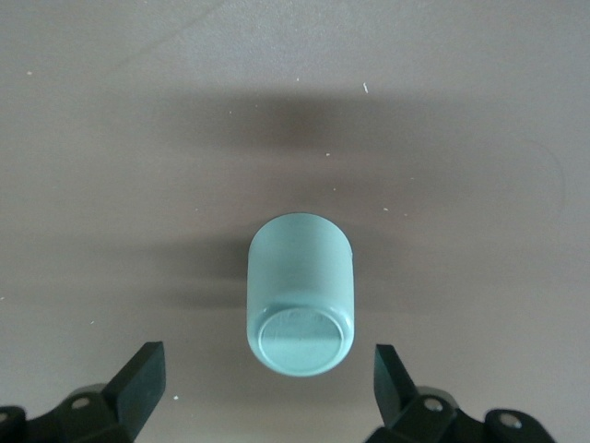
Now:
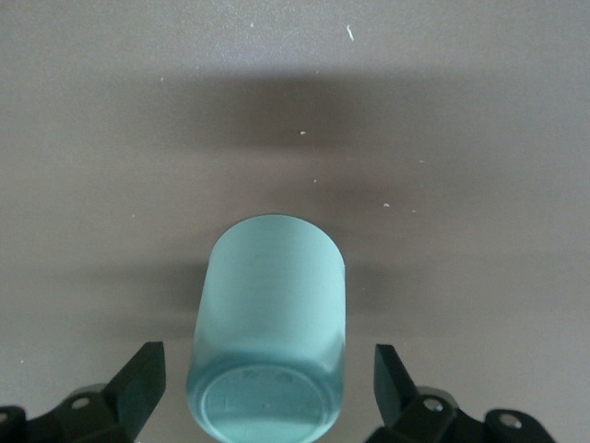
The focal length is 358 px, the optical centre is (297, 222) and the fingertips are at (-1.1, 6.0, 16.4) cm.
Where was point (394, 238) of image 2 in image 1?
[390, 234]
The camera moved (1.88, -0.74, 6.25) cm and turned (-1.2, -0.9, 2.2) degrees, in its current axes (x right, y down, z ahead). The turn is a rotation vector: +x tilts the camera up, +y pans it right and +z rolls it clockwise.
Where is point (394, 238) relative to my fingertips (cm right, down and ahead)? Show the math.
Same point in image 1: (390, 234)
Lens distortion: small
Corrected for the turn = (390, 234) rotated by (1.2, 0.9, -2.2) degrees = (396, 223)
Shift in y = 223 - 238 = -15 px
Pixels from centre = 223 - 222 = 1 px
Depth = (focal length · move down - pixels from centre · move ahead) / shift = (358 · (-0.74) - 1 · 6.25) / (-15) = (-264.92 - 6.25) / (-15) = -271.17 / (-15) = 18.1 cm
Right of the camera = (x - centre x) · depth / focal length = (394 - 297) · 18.1 / 358 = 4.9 cm
Down from the camera = (y - centre y) · depth / focal length = (238 - 222) · 18.1 / 358 = 0.8 cm
Offset = (right, down, depth) - fingertips = (4.9, 0.8, 18.1) - (-1.1, 6.0, 16.4) = (6.0, -5.2, 1.7) cm
Between the fingers? no
